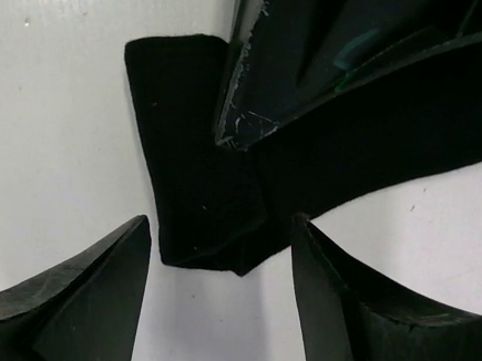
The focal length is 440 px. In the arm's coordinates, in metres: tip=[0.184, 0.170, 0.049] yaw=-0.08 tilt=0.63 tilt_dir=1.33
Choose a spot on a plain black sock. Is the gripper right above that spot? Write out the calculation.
Plain black sock: pixel (186, 154)
Where the gripper would land: (213, 198)
Error right in the image ≈ -0.009 m
Error up in the image ≈ 0.018 m
Image right, in the arm's axes = (cos(yaw), sin(yaw)) = (cos(-0.08), sin(-0.08)) = (0.997, -0.080)
Image up, in the arm's axes = (-sin(yaw), cos(yaw)) = (0.080, 0.997)
Move = error right × image right + error up × image up = -0.009 × (0.997, -0.080) + 0.018 × (0.080, 0.997) = (-0.008, 0.019) m
Target = tip + move = (0.184, 0.170) + (-0.008, 0.019) = (0.176, 0.189) m
Length of the move = √((-0.008)² + 0.019²) = 0.021 m
Lined up (within 0.02 m)? 0.021 ≥ 0.02, so no
